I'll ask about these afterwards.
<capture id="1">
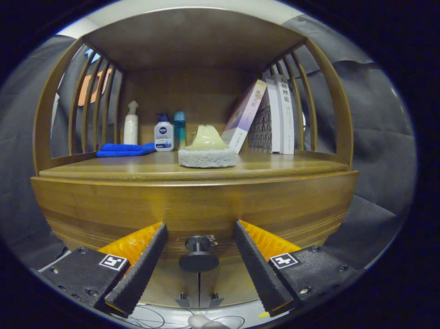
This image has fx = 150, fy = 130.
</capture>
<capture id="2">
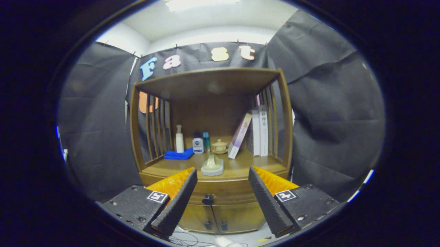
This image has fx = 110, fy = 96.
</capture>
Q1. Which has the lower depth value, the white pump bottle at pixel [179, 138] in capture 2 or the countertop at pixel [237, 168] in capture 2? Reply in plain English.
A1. Measured from the camera, the closer of the white pump bottle at pixel [179, 138] in capture 2 and the countertop at pixel [237, 168] in capture 2 is the countertop.

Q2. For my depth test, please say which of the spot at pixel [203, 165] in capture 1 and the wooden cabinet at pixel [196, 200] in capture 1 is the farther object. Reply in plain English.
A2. Between the spot at pixel [203, 165] in capture 1 and the wooden cabinet at pixel [196, 200] in capture 1, the one lying at greater depth is the spot at pixel [203, 165] in capture 1.

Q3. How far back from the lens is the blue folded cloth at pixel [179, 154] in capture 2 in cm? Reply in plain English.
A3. From the look of it, the blue folded cloth at pixel [179, 154] in capture 2 is 50.7 cm from the camera.

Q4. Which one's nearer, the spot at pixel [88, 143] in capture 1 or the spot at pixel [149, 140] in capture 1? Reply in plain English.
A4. Out of the spot at pixel [88, 143] in capture 1 and the spot at pixel [149, 140] in capture 1, closest to the camera is the spot at pixel [88, 143] in capture 1.

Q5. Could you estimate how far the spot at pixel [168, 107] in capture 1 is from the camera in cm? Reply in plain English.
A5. The depth of the spot at pixel [168, 107] in capture 1 is 43.9 cm.

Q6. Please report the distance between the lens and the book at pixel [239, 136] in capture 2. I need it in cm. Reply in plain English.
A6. The camera's distance to the book at pixel [239, 136] in capture 2 comes out to 48.3 cm.

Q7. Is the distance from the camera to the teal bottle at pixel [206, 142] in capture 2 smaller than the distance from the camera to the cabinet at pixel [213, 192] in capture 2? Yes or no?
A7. no

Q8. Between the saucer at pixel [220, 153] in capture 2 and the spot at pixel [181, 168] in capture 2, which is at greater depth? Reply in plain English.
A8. Ranking the saucer at pixel [220, 153] in capture 2 and the spot at pixel [181, 168] in capture 2 by depth, the farther comes out as the saucer at pixel [220, 153] in capture 2.

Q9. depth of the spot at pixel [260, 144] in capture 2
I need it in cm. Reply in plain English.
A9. The range from the camera to the spot at pixel [260, 144] in capture 2 is 47.5 cm.

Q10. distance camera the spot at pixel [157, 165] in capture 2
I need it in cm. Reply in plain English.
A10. The spot at pixel [157, 165] in capture 2 appears at a camera distance of 37.9 cm.

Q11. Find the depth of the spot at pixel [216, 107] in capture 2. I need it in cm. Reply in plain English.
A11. Along the camera's viewing axis, the spot at pixel [216, 107] in capture 2 is 64.4 cm out.

